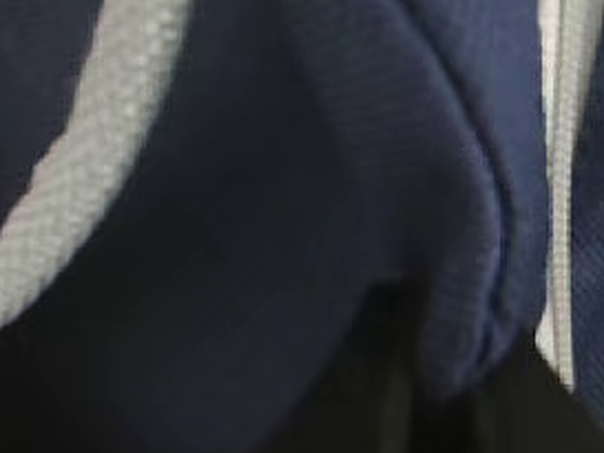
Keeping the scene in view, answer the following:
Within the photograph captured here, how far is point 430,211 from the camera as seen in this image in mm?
106

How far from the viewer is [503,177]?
0.337 ft

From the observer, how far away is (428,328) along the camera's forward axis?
0.105 metres

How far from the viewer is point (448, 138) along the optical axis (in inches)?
4.01

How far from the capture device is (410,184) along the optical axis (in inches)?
4.18

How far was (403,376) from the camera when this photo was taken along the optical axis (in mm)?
97

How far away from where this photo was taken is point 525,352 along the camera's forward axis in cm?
10.1

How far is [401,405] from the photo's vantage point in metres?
0.092
